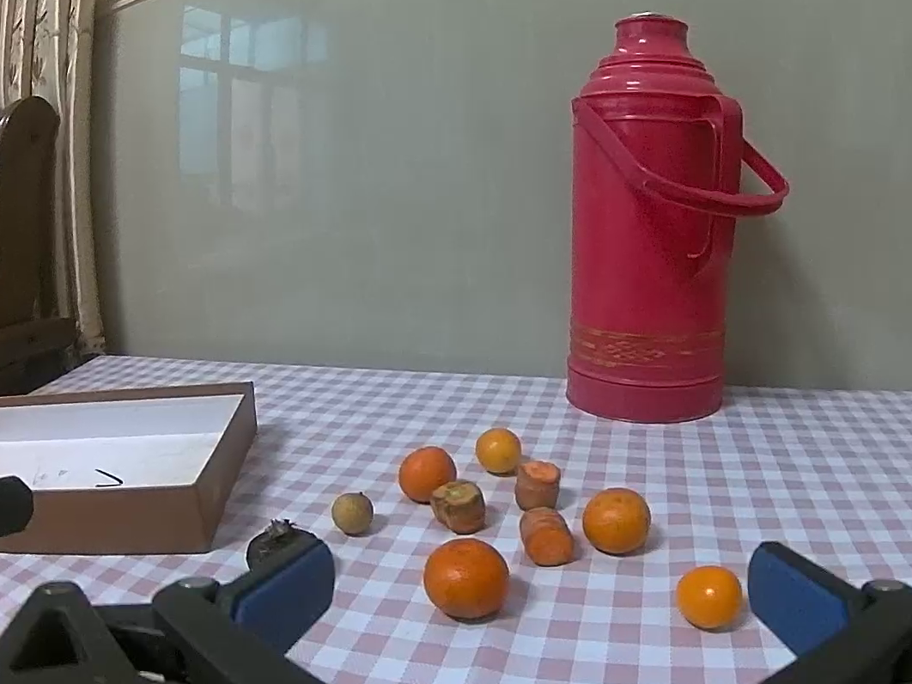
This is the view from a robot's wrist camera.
[INFO] the small orange at <618, 515> width: 39 mm
[INFO] the small orange at <618, 515>-the tall red thermos jug closer to camera: The small orange
